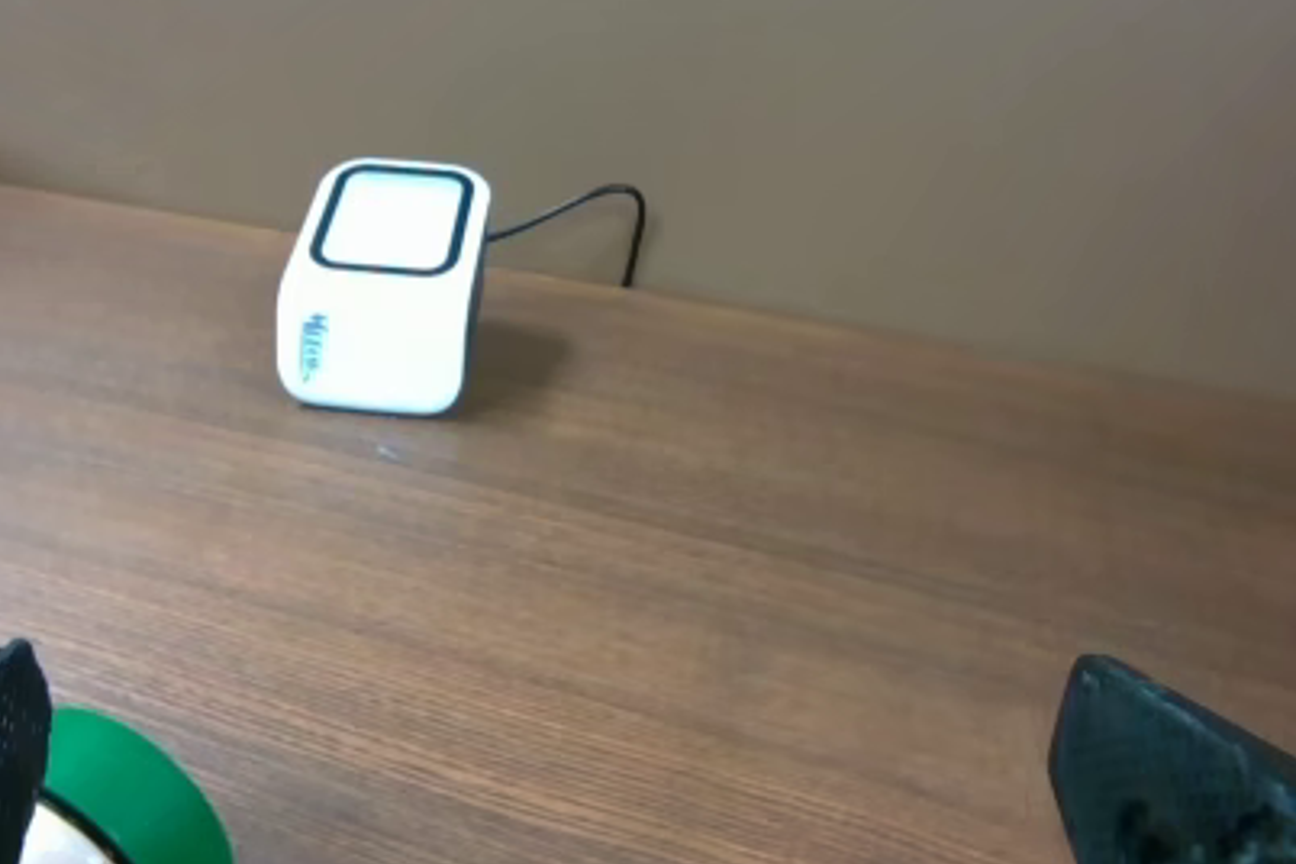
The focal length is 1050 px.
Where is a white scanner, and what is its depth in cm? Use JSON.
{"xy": [378, 301], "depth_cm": 48.0}
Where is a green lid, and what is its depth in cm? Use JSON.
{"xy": [120, 785], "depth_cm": 22.9}
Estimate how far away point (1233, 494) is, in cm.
47.8
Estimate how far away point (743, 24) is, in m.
0.568
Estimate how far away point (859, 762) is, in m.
0.328
